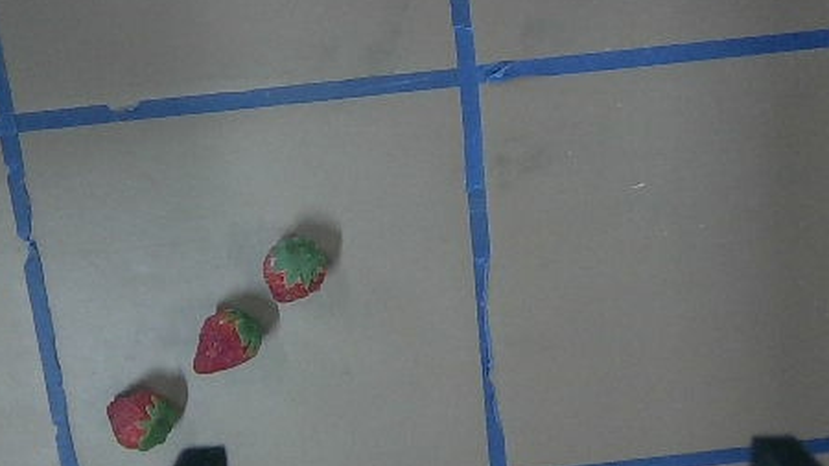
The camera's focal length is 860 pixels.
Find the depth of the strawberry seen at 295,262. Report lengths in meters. 0.449 meters.
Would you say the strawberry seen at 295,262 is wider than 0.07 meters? No.
